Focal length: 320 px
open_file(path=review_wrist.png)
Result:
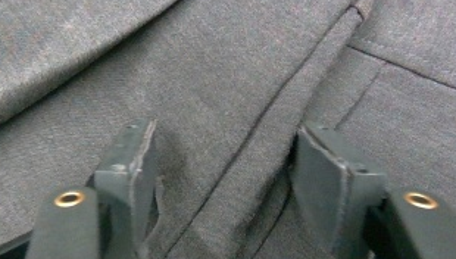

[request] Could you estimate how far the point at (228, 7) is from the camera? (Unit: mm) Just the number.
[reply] 128
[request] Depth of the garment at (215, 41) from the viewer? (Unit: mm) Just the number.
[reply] 118
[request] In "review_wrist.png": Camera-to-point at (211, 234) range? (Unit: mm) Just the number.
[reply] 85
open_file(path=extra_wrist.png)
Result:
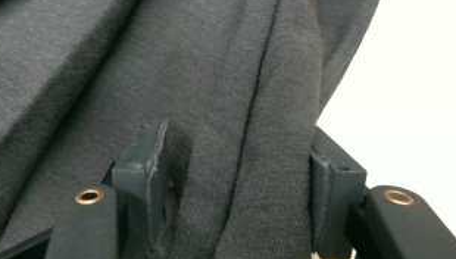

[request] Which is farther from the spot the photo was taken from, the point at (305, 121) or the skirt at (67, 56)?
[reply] skirt at (67, 56)
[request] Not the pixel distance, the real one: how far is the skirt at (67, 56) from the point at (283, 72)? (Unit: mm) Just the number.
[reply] 77
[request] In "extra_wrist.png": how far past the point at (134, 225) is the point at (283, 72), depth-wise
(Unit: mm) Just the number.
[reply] 24
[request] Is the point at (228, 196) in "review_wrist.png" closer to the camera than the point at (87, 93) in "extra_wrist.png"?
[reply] yes
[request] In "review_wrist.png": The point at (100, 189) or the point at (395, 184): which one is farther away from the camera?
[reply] point at (395, 184)
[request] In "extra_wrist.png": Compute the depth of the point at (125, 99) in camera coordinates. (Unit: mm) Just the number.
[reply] 119
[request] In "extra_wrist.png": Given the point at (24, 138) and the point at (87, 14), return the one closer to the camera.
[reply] point at (24, 138)
